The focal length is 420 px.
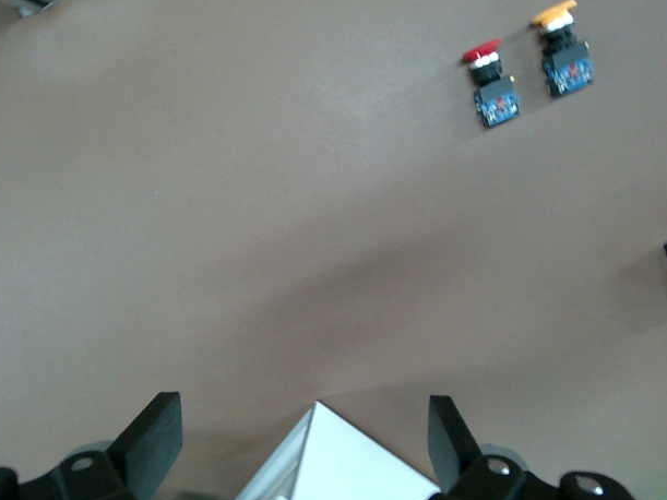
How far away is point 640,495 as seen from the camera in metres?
0.547

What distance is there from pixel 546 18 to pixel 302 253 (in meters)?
0.352

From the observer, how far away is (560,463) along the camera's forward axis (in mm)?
547

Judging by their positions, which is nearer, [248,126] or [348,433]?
[248,126]

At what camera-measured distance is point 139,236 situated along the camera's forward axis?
20.78 inches

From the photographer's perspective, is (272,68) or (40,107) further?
(40,107)

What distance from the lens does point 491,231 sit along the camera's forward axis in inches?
18.99

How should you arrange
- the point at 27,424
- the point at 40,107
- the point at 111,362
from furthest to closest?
the point at 27,424 > the point at 111,362 > the point at 40,107

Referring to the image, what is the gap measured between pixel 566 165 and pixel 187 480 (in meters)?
0.656

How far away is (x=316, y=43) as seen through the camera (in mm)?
453

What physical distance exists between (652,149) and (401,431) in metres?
0.445

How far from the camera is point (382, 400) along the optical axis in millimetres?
549

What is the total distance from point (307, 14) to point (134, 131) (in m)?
0.239

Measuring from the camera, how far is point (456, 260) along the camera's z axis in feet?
1.622

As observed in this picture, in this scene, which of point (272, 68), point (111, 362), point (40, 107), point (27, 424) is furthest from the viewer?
point (27, 424)

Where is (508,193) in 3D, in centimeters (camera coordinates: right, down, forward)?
(19.6, -6.3, 47.0)

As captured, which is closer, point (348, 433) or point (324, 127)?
point (324, 127)

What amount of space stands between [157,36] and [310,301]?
0.349 metres

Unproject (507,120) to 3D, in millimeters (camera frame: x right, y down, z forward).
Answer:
(187, -139, 452)

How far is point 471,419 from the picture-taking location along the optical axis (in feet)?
1.784

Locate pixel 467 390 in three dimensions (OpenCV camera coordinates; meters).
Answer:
(0.171, 0.179, 0.534)

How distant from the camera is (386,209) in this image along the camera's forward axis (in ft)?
1.603

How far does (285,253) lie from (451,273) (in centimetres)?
20.0
